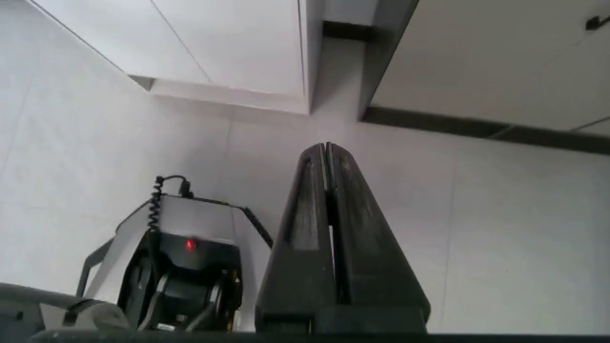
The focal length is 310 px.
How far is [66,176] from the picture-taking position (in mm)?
1129

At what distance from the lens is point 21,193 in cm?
112.0

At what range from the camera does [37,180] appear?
3.698 ft

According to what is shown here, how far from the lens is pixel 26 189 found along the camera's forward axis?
44.22 inches

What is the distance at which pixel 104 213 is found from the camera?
1118 mm

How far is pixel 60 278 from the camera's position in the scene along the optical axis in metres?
1.095

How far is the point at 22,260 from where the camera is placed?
1.095 m

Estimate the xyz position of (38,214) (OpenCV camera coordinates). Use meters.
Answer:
(-0.949, 0.163, 1.111)

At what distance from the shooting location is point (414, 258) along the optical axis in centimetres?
108.8
